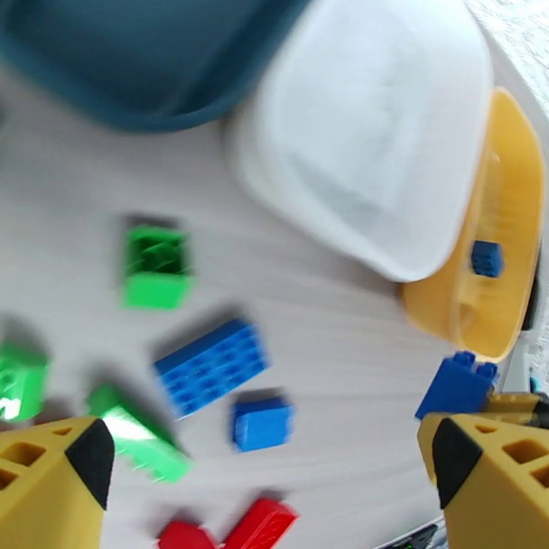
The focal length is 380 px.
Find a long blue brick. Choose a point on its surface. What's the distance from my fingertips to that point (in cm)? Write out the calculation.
Where the fingertips would meet: at (268, 454), depth: about 9.0 cm
Long blue brick: at (211, 366), depth: about 20.8 cm
Ahead = object depth - fingertip depth = 20.8 - 9.0 = 11.8 cm
Right of the fingertips: about -2.9 cm
Down from the fingertips: about 0.6 cm
Straight-line distance = sqrt(ahead^2 + right^2 + down^2) = sqrt(11.8^2 + (-2.9)^2 + 0.6^2) = 12.2 cm
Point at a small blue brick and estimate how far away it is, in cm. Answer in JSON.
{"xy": [261, 423], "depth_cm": 23.5}
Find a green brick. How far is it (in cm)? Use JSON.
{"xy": [154, 265], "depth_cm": 18.9}
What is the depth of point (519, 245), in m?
0.339
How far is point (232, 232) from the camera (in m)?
0.227
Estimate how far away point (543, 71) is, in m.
0.407
